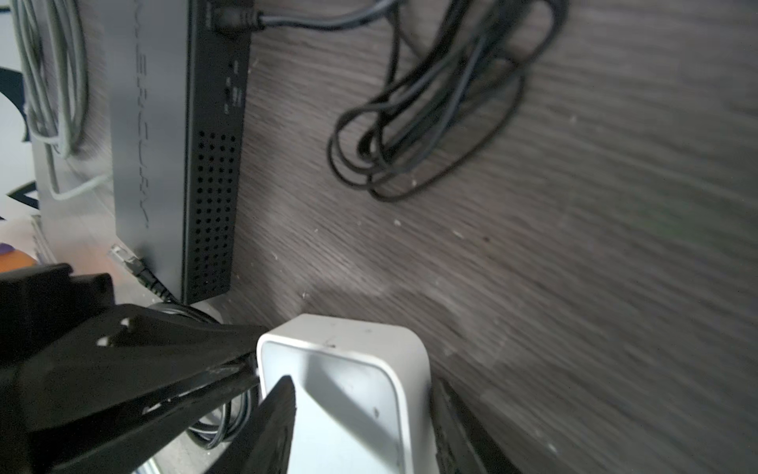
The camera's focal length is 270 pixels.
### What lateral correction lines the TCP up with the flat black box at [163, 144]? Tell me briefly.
Something like 99 mm to the left.

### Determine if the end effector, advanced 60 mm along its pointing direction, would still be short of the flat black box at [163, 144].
yes

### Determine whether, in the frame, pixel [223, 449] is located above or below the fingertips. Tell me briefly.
In the frame, pixel [223, 449] is below the fingertips.

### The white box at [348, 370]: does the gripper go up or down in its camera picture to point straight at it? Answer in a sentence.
I'd say up.

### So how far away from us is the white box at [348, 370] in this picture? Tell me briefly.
Approximately 87 mm.

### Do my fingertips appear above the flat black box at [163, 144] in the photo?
No.

